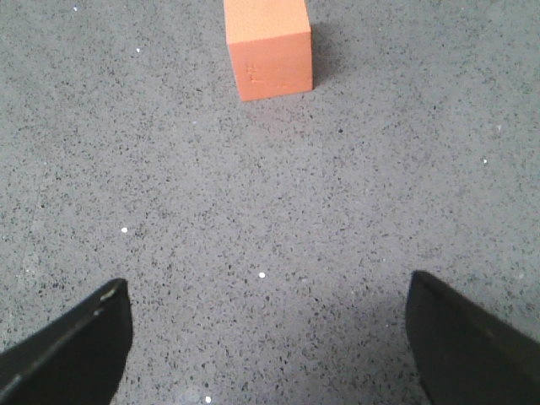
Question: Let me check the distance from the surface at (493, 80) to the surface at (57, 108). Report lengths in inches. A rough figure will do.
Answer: 14 in

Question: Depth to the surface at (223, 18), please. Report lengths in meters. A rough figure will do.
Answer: 0.39 m

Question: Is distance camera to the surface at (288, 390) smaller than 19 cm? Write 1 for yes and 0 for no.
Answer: 0

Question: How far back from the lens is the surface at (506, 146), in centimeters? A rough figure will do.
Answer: 30 cm

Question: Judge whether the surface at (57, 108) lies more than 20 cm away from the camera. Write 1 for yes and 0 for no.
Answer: 1

